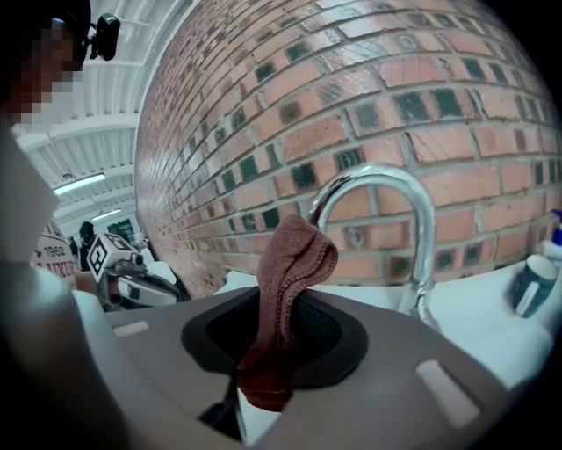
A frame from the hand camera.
**What is the true 3D distance from point (226, 301) to point (332, 213) (cm)? Answer in a sentence.**
My estimate is 20.4 centimetres.

**What is the true 3D distance from point (286, 265) to point (302, 180) (cm)? Answer in a sentence.**
My estimate is 17.6 centimetres.

**What is the true 3D distance from point (236, 256) to point (260, 315) (cm)? Answer in a sentence.**
My estimate is 36.0 centimetres.

**From where this photo was taken, how far away is point (226, 301) (cm)? Answer in a sentence.**
It's roughly 7.3 centimetres from the lens.

**Along the viewing direction, how far away is point (238, 167) (cm)? Tell me briefly.**
Looks like 29.4 centimetres.

**Compute the depth of point (332, 213) in camera coordinates. (Unit: cm) Answer in a sentence.**
It's 22.1 centimetres away.

**Is it the case that point (260, 315) lies farther from the camera than point (236, 256)? (yes/no)**
no

